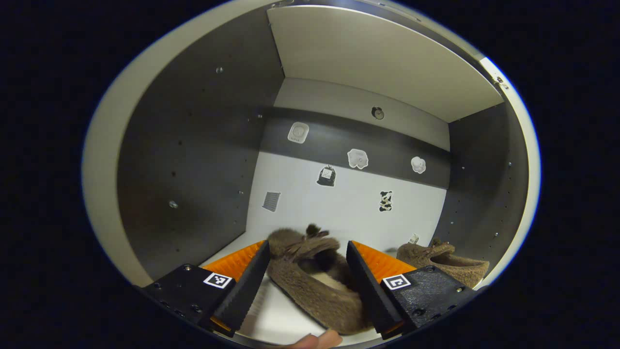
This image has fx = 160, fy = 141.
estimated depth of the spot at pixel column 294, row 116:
309 mm
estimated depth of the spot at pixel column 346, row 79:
285 mm
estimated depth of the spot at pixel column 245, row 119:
210 mm
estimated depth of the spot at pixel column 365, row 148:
302 mm
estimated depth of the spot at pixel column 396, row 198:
296 mm
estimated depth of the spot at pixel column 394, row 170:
297 mm
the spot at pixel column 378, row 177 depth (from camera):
300 mm
